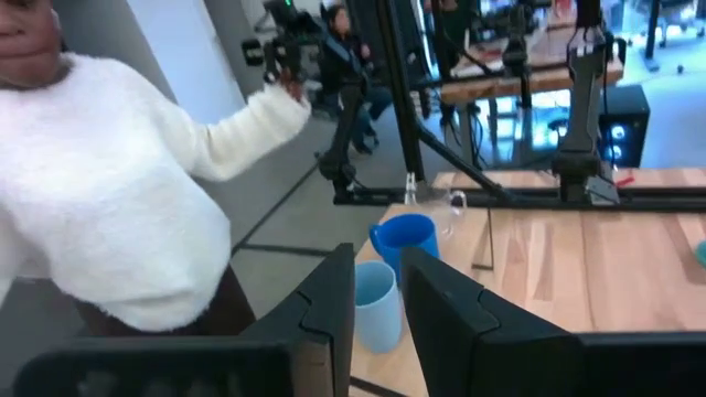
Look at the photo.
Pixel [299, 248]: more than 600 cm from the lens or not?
no
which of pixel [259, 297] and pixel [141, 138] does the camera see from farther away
pixel [259, 297]
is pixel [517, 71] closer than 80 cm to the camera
no
